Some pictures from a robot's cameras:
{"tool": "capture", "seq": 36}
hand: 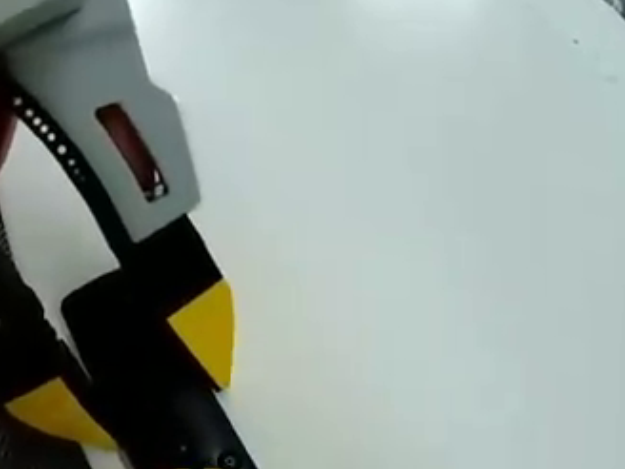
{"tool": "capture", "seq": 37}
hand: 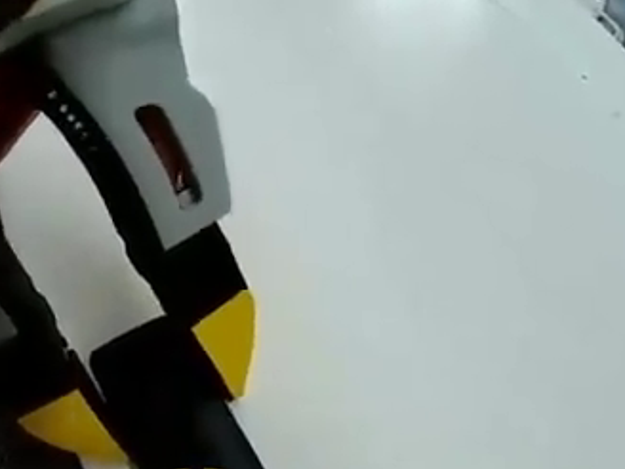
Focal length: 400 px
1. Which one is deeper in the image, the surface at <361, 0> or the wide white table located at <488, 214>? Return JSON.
{"answer": "surface at <361, 0>"}
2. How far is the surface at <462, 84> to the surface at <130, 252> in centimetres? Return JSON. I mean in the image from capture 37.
{"answer_cm": 28.5}
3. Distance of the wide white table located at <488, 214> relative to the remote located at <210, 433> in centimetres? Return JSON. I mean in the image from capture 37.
{"answer_cm": 19.3}
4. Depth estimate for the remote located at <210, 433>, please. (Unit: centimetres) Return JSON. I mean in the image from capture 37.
{"answer_cm": 13.3}
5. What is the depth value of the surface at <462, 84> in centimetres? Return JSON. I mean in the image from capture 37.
{"answer_cm": 29.4}
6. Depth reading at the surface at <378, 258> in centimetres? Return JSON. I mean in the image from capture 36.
{"answer_cm": 19.0}
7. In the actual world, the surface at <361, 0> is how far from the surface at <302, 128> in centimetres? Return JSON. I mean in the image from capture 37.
{"answer_cm": 20.3}
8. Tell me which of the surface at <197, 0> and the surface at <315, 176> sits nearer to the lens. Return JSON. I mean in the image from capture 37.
{"answer": "surface at <315, 176>"}
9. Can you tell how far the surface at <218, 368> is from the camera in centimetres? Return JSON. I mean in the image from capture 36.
{"answer_cm": 14.8}
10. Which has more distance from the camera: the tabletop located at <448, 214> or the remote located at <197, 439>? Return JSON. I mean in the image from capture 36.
{"answer": "tabletop"}
